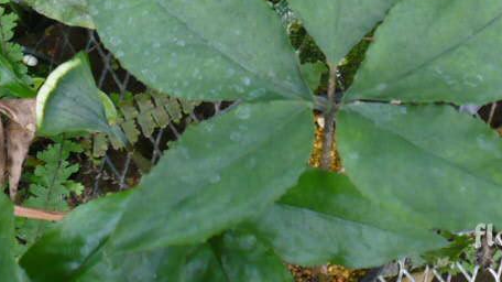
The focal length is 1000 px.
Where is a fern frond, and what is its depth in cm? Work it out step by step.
Position in the image: (144, 118)
Edges: (94, 142), (199, 102)
Size in the image = √((199 − 94)² + (142 − 102)²) = 112 px
True size ≈ 7.2 cm
Depth = focal length × true size ÷ size in the image = 1000 × 7.2 ÷ 112 = 64.3 cm
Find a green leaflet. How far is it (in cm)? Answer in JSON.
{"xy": [479, 29], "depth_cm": 38.7}
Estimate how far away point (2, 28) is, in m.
0.61
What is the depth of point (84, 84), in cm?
52.9
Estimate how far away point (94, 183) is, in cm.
68.0
